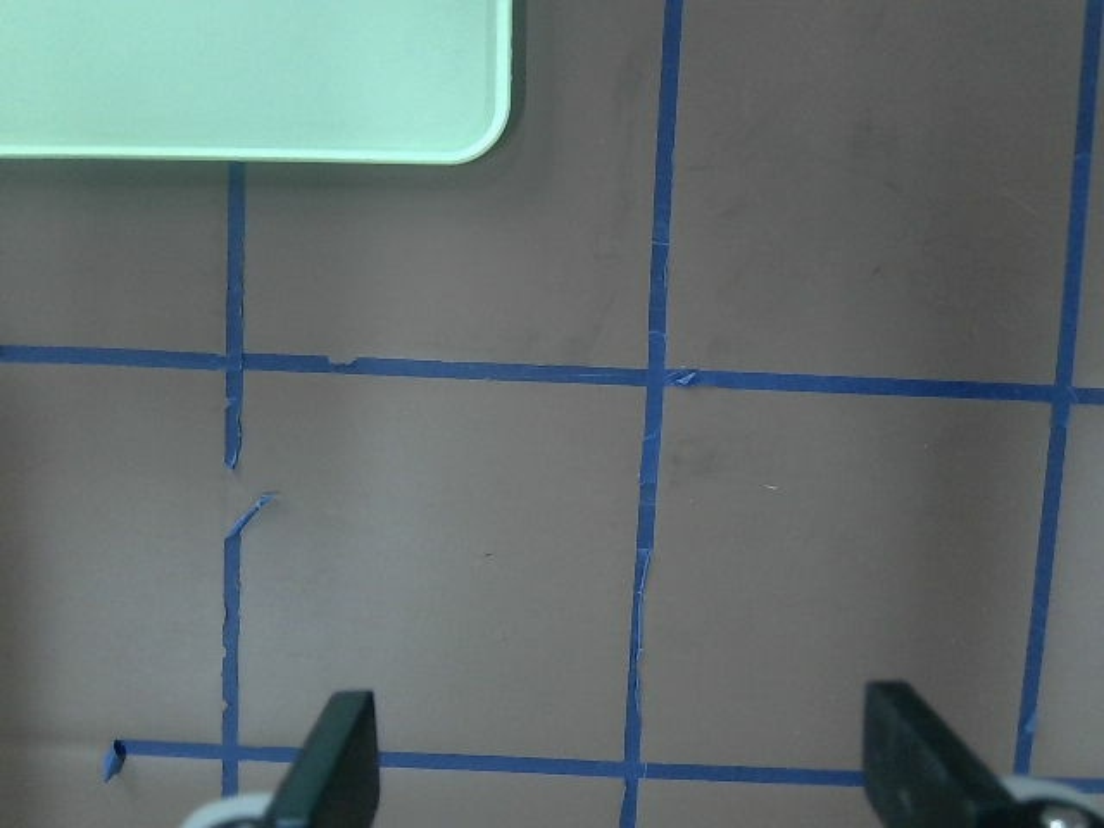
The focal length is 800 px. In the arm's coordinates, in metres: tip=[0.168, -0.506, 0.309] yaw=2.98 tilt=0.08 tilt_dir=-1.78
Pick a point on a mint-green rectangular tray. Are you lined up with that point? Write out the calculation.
Mint-green rectangular tray: at (242, 78)
Where the gripper would land: (579, 502)
Gap right in the image ≈ -0.184 m
Gap up in the image ≈ 0.244 m
Image right, in the arm's axes = (cos(yaw), sin(yaw)) = (cos(2.98), sin(2.98)) = (-0.987, 0.161)
Image up, in the arm's axes = (-sin(yaw), cos(yaw)) = (-0.161, -0.987)
Move = gap right × image right + gap up × image up = -0.184 × (-0.987, 0.161) + 0.244 × (-0.161, -0.987) = (0.142, -0.270) m
New position = tip + move = (0.168, -0.506) + (0.142, -0.270) = (0.310, -0.776) m
Length of the move = √(0.142² + (-0.270)²) = 0.305 m
Lined up (within 0.02 m)? 0.305 ≥ 0.02, so no
